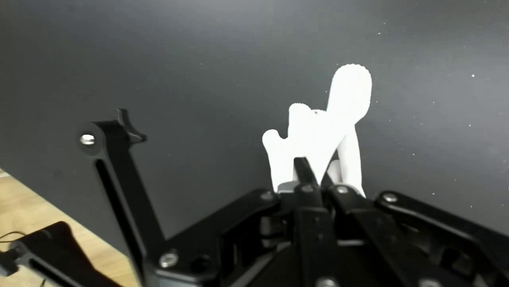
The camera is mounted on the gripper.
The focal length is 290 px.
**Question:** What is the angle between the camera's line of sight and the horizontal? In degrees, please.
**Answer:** 76 deg

